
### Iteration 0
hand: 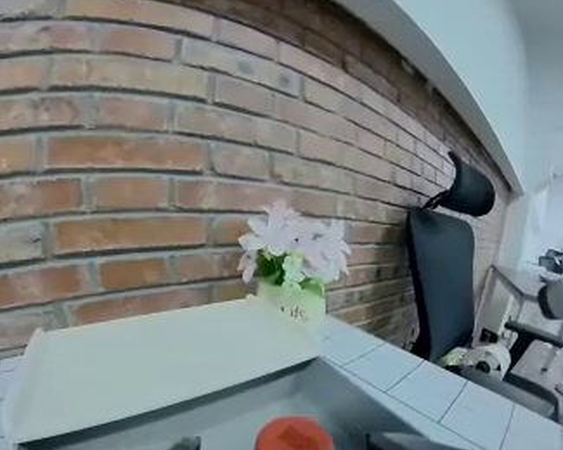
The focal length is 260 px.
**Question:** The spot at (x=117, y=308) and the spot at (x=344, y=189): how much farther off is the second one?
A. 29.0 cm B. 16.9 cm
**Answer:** A

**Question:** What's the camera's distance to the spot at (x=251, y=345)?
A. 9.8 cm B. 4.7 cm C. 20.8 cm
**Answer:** C


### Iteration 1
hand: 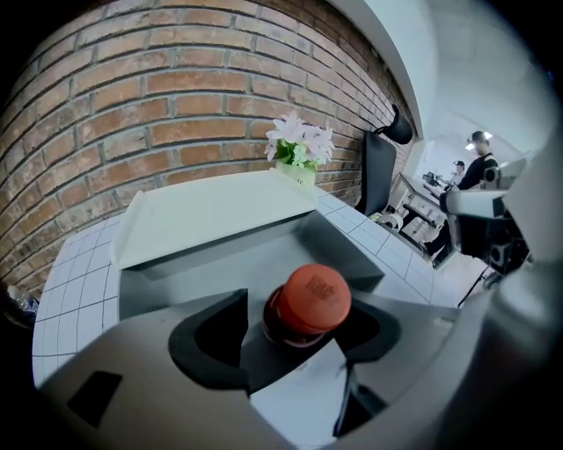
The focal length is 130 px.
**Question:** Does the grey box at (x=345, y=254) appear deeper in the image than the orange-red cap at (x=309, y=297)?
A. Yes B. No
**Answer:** A

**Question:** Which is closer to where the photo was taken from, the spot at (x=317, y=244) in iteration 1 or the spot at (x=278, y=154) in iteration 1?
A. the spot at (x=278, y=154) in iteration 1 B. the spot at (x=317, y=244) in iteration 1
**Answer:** B

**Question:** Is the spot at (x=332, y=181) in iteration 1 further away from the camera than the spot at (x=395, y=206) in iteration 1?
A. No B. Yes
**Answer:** A

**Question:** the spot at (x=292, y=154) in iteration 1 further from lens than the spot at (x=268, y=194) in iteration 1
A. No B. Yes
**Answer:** B

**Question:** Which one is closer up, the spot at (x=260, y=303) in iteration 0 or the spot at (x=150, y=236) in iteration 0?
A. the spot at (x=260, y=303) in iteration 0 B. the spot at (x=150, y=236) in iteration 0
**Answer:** A

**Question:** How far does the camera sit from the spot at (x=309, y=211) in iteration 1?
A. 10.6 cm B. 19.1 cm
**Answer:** B

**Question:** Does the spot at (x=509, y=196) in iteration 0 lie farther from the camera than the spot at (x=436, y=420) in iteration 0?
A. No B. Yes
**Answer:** B

